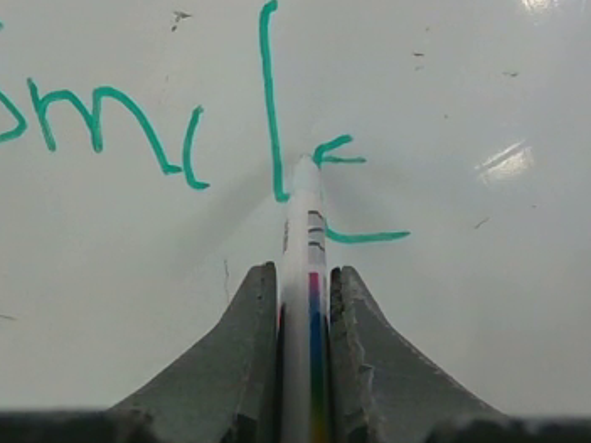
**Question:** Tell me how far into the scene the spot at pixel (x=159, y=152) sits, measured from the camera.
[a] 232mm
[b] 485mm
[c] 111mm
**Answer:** a

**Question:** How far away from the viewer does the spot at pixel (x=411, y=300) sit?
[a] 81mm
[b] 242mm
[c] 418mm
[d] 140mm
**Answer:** b

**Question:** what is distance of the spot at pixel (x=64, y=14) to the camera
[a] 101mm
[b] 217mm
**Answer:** b

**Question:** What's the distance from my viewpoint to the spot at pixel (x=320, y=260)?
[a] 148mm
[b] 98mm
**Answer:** a

